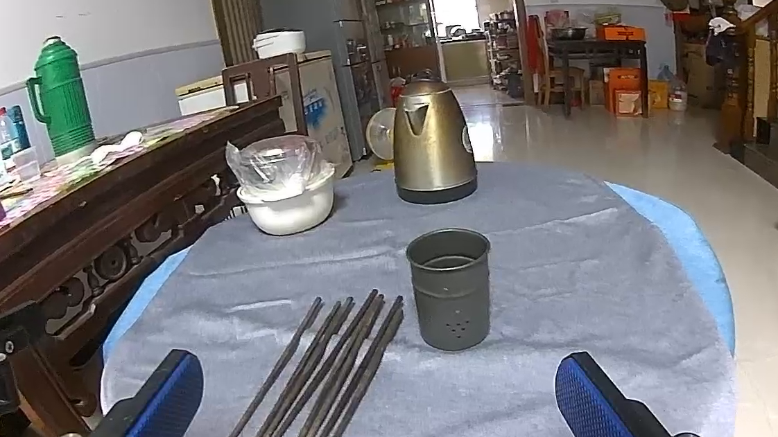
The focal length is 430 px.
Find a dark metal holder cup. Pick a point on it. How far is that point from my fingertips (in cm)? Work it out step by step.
Where the fingertips would meet: at (379, 345), depth ≈ 12.9 cm
Dark metal holder cup: at (448, 290), depth ≈ 38.5 cm
Forward = object depth - fingertip depth = 38.5 - 12.9 = 25.6 cm
Right of the fingertips ≈ 6.6 cm
Down from the fingertips ≈ 2.1 cm
Straight-line distance = √(forward² + right² + down²) = √(25.6² + 6.6² + 2.1²) = 26.5 cm
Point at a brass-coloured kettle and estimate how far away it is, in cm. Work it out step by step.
Pixel: (434, 148)
Edge pixels: (429, 72), (438, 203)
Size in pixels = √((438 - 429)² + (203 - 72)²) = 131 px
Real size ≈ 24.2 cm
Depth = focal length × real size / size in pixels = 430 × 24.2 / 131 = 79.4 cm
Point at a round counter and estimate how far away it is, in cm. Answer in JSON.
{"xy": [507, 432], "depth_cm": 31.1}
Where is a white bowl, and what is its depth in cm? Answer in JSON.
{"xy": [288, 205], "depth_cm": 71.3}
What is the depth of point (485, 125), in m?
3.825
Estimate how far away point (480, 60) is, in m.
4.821
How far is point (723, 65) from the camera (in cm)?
214.7
